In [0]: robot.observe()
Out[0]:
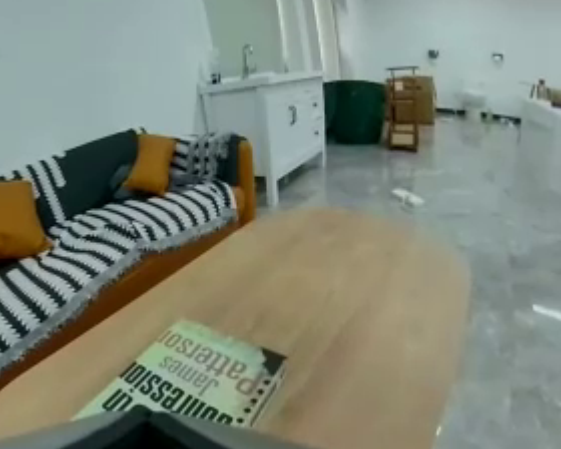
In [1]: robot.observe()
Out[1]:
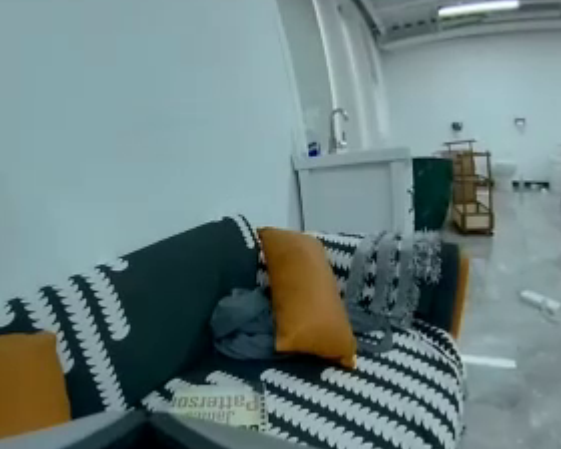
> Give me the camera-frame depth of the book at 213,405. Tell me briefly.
Approximately 0.45 metres.
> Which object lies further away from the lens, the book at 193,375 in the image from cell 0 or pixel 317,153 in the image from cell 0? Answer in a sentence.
The more distant is pixel 317,153 in the image from cell 0.
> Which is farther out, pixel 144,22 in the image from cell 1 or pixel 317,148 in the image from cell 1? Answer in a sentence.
Pixel 317,148 in the image from cell 1 is the more distant one.
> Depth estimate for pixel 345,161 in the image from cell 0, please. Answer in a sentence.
It's 2.88 metres away.
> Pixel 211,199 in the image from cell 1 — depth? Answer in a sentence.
The depth is 0.93 metres.
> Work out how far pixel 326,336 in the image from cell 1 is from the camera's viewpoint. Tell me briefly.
Roughly 0.58 metres.
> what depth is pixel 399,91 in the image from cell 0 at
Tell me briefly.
Around 3.42 metres.
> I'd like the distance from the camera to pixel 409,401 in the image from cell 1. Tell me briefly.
0.51 metres, roughly.
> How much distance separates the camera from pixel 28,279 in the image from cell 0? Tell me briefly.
Depth: 0.65 metres.
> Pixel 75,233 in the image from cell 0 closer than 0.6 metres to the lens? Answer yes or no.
no
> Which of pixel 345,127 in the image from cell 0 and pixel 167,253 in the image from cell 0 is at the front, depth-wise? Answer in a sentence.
Pixel 167,253 in the image from cell 0 is in front.
